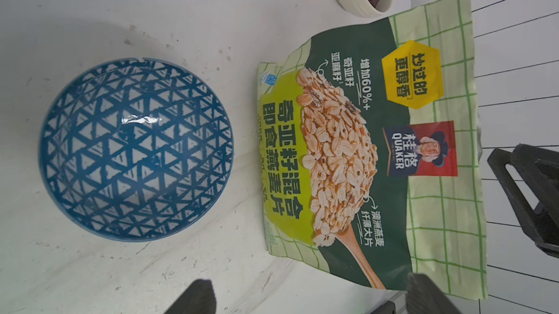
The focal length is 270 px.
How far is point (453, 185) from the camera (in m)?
0.199
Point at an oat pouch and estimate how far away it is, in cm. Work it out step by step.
Pixel: (371, 179)
Edge pixels: (261, 159), (478, 146)
Apparent size = sqrt((478 - 261)**2 + (159 - 146)**2) = 217 px
Physical size ~ 18.4 cm
Distance from the camera = focal length * physical size / apparent size = 270 * 18.4 / 217 = 22.9 cm
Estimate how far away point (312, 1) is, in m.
0.396
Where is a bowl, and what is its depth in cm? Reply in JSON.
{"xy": [152, 176], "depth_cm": 19.2}
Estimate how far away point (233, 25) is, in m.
0.303
